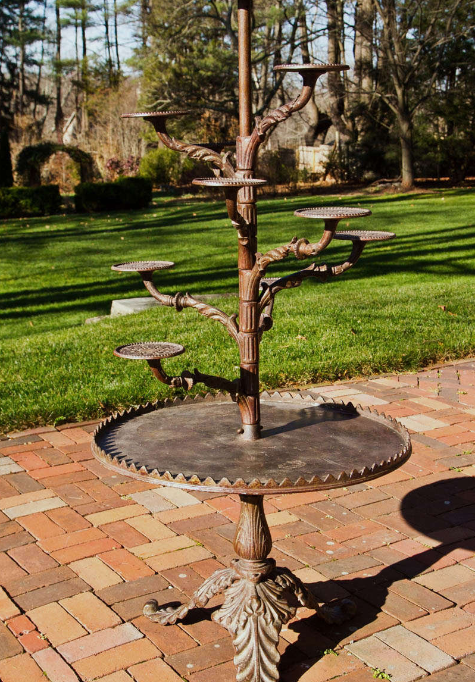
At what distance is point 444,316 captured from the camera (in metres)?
7.15

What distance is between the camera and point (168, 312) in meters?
7.54

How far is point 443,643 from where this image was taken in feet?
8.92

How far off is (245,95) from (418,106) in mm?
20614

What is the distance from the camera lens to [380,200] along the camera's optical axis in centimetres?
1883

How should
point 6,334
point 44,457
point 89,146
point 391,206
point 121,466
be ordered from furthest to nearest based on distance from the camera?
point 89,146
point 391,206
point 6,334
point 44,457
point 121,466

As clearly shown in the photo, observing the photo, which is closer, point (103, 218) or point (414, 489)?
point (414, 489)

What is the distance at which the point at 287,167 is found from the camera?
25514 mm

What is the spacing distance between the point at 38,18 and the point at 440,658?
40.8 metres

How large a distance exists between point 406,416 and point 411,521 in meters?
1.36

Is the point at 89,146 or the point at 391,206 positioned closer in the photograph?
the point at 391,206

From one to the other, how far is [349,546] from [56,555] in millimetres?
1301

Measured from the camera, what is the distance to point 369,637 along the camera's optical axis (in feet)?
9.12

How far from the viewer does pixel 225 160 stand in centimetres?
250

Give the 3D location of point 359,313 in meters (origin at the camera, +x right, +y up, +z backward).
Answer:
(1.15, 0.26, -7.23)

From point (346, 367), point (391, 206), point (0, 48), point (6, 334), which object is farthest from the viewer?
point (0, 48)

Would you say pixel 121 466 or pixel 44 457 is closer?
pixel 121 466

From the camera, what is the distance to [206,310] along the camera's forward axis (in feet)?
8.70

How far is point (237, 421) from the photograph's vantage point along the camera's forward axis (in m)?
2.84

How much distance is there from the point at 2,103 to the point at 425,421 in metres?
37.9

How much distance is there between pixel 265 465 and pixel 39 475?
2.20m

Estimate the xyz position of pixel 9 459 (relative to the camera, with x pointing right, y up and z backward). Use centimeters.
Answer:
(-132, -68, -441)

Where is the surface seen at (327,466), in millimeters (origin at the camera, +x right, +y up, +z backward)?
(276, -383, -2341)
